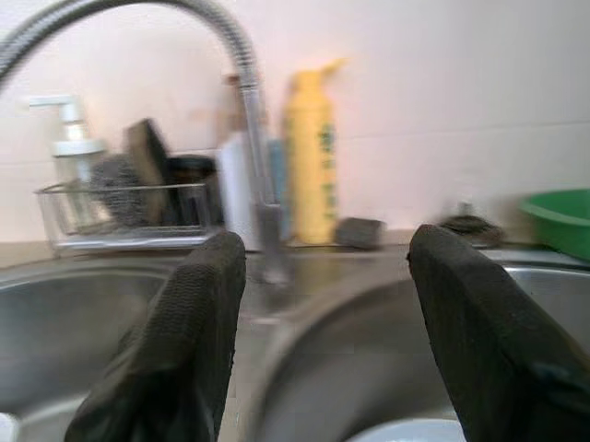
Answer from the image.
Q1. what is distance of point (14,396) to the camera
No need to be exact.
A1. 16 inches

Q2. Range to point (232,152)? No need to be exact.
A2. 15 inches

Q3. i need the depth for point (398,76)
No need to be exact.
A3. 16 inches

Q4. What's the depth to point (451,320)? No need to be exact.
A4. 3 inches

